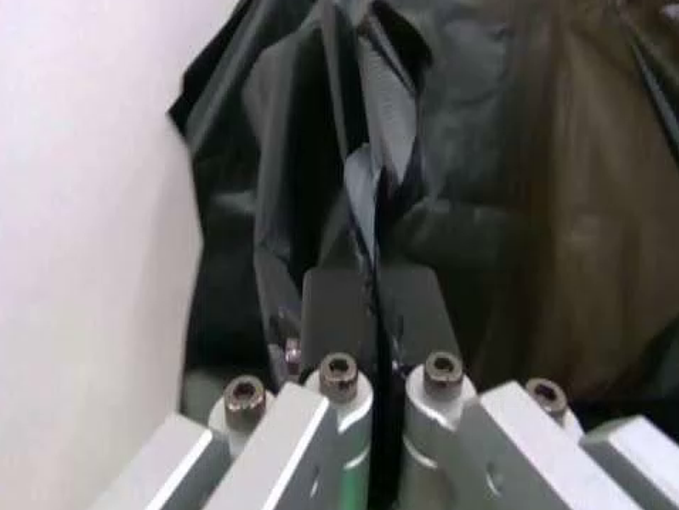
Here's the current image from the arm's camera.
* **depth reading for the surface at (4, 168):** 30.7 centimetres
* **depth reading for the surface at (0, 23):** 27.8 centimetres
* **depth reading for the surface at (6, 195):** 31.3 centimetres
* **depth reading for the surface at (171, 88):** 33.9 centimetres
